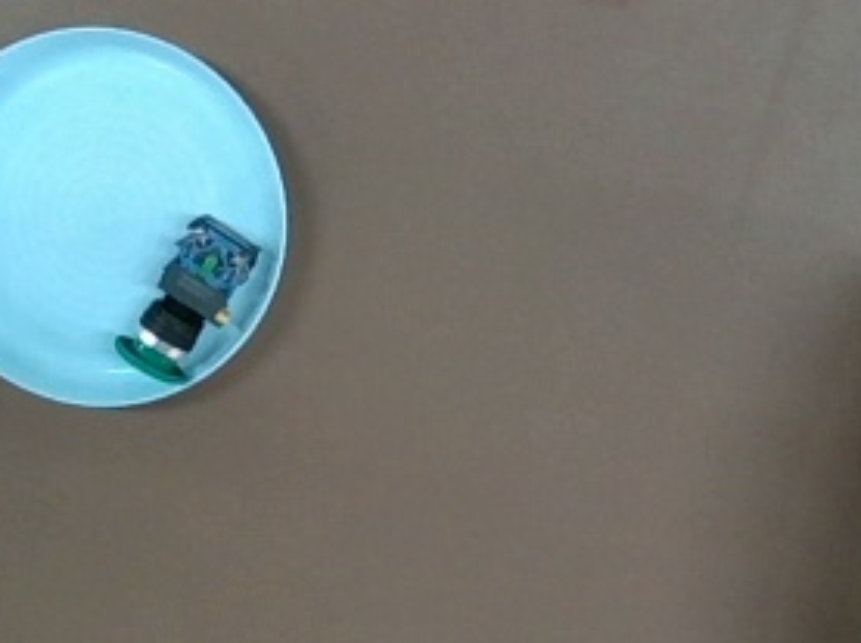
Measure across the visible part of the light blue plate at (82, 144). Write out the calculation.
Actual size ≈ 18.3 cm
Edges: (99, 29), (99, 405)
Apparent size = 405 - 29 = 376 px
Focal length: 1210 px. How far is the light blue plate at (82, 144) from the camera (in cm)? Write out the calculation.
Distance from the camera = focal length × actual size / apparent size = 1210 × 18.3 / 376 = 58.9 cm
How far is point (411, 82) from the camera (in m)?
0.588
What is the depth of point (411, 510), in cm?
61.4
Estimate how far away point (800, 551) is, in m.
0.610
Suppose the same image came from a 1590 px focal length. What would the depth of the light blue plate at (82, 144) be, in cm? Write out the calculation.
Distance from the camera = focal length × actual size / apparent size = 1590 × 18.3 / 376 = 77.4 cm
